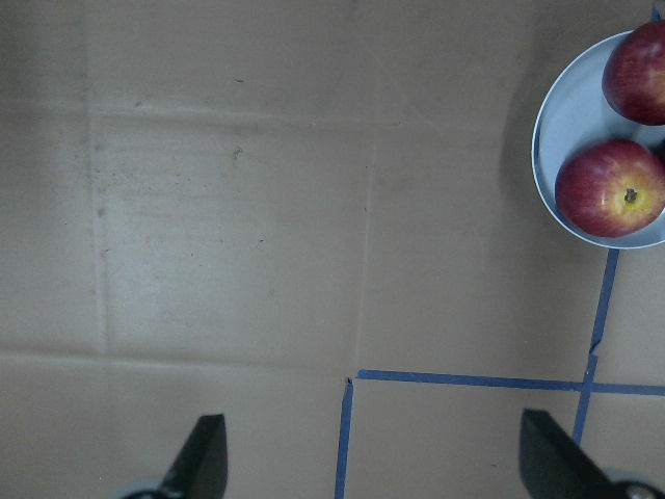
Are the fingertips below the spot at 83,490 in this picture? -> no
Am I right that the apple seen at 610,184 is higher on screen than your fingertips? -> yes
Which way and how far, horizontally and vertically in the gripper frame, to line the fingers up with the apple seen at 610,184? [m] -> 0.197 meters right; 0.088 meters up
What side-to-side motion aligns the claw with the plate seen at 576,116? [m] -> 0.197 meters right
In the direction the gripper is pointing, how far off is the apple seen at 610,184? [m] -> 0.212 meters
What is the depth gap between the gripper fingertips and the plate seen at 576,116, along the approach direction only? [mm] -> 270 millimeters
